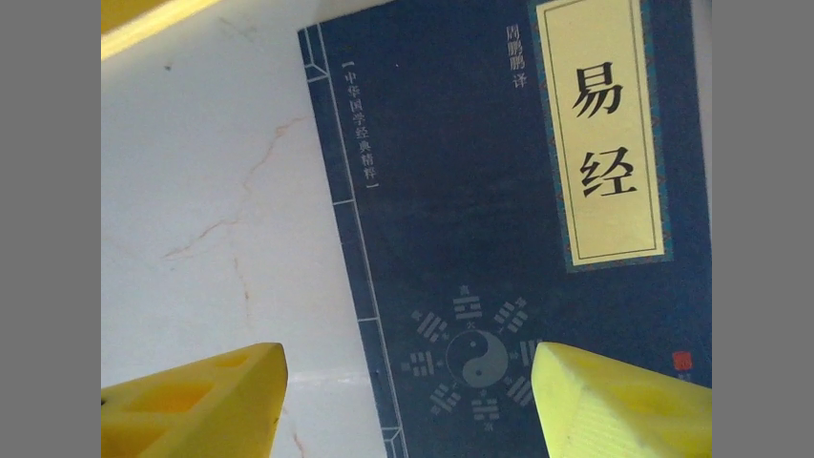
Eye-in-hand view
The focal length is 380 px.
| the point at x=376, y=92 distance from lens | 14.1 centimeters. |
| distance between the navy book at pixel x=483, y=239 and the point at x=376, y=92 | 6.9 centimeters. |
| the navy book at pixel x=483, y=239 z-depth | 14.2 centimeters. |
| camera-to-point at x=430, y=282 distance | 14.8 centimeters. |
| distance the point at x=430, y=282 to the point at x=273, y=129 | 9.2 centimeters. |
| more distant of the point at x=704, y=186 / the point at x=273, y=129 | The point at x=273, y=129. |
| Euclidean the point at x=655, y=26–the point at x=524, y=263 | 8.9 centimeters. |
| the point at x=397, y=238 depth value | 14.8 centimeters. |
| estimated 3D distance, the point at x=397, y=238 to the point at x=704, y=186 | 10.8 centimeters. |
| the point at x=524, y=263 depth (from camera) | 14.0 centimeters. |
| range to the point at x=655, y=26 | 12.0 centimeters. |
